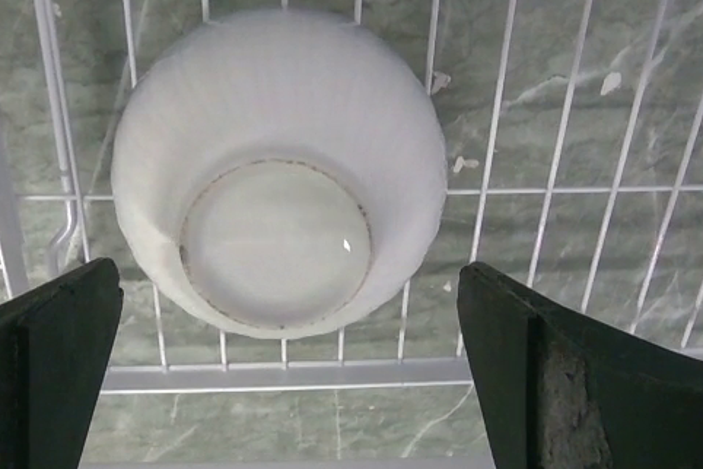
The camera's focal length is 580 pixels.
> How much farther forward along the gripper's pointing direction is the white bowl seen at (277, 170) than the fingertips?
21 mm
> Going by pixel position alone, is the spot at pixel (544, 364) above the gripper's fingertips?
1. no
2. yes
1
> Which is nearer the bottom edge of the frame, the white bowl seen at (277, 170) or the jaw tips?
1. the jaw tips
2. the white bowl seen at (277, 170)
1
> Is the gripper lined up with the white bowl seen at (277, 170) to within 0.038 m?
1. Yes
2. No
1
